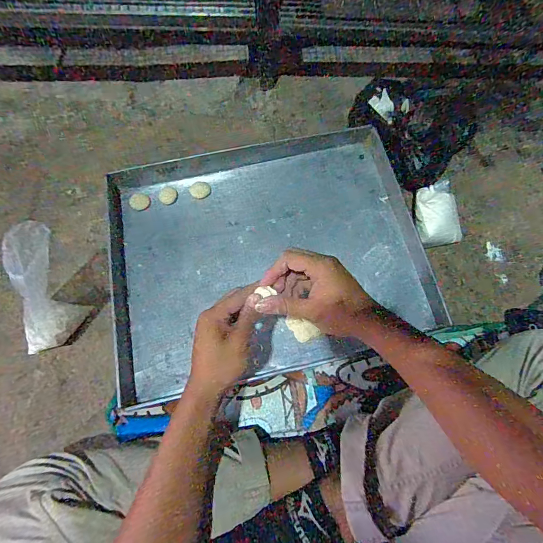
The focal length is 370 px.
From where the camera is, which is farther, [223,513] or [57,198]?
[57,198]

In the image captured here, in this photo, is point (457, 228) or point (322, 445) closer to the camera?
point (322, 445)

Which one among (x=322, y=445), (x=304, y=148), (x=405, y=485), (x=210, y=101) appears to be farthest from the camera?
(x=210, y=101)

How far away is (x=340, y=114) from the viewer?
746mm

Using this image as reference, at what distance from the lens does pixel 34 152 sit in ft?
2.57

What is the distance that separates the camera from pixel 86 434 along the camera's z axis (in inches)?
22.70

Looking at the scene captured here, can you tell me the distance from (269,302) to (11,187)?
62.5 cm

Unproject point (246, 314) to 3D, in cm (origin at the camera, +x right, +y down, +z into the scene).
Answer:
(-2.7, 4.9, 43.3)

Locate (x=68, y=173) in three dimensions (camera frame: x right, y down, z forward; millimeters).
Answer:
(-400, -197, 766)

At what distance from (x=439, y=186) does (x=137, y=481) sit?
26.00 inches

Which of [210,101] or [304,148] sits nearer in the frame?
[304,148]

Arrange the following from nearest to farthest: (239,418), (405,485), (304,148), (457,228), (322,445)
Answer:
1. (405,485)
2. (322,445)
3. (239,418)
4. (457,228)
5. (304,148)

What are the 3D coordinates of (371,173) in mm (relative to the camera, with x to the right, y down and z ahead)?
(200, -195, 708)

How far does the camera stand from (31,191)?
2.438 ft

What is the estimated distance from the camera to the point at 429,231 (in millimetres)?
629

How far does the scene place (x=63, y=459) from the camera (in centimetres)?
44.4

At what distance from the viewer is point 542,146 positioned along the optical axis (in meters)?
0.69

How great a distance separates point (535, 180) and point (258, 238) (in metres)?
0.59

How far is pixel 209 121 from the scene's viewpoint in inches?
31.64

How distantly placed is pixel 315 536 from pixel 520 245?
655mm

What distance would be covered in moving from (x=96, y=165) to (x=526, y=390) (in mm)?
822

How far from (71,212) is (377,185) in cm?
58.8

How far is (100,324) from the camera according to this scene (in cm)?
62.5
